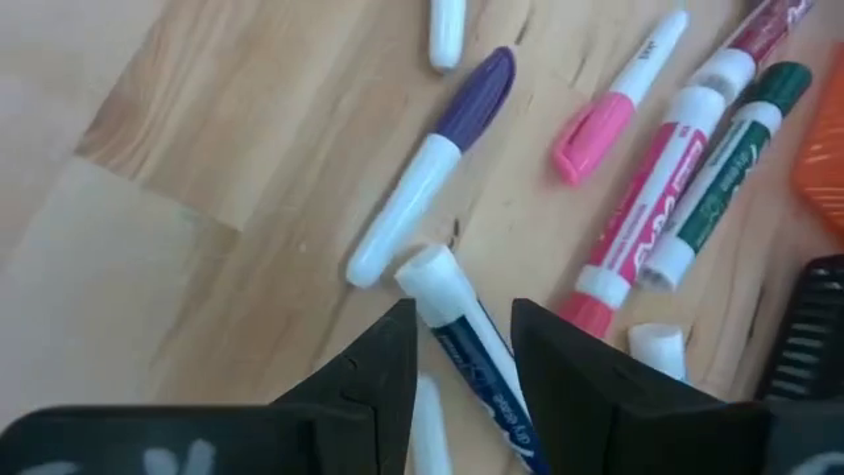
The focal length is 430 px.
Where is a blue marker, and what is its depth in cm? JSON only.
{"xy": [431, 279], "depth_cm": 12.1}
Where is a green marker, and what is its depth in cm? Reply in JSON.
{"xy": [774, 94], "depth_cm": 17.6}
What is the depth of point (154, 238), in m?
0.111
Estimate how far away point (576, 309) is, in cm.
14.7
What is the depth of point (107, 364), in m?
0.108
